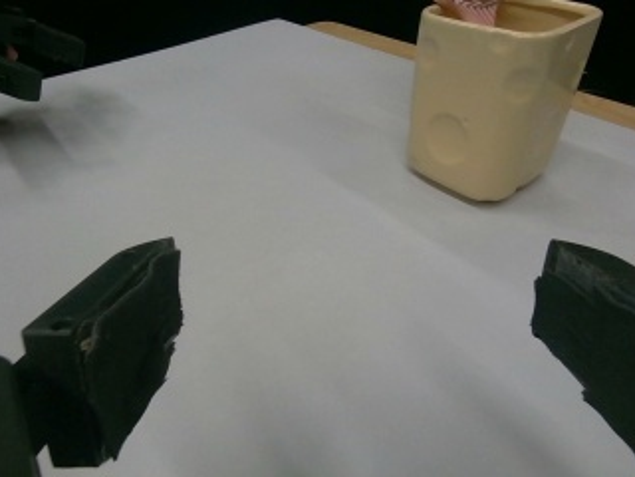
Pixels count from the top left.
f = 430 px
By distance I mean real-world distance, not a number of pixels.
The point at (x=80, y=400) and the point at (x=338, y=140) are 32.4cm apart.
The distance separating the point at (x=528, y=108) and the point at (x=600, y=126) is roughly 17.9cm.
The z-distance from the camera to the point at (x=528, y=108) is 23.9cm.
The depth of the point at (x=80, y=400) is 6.0cm.
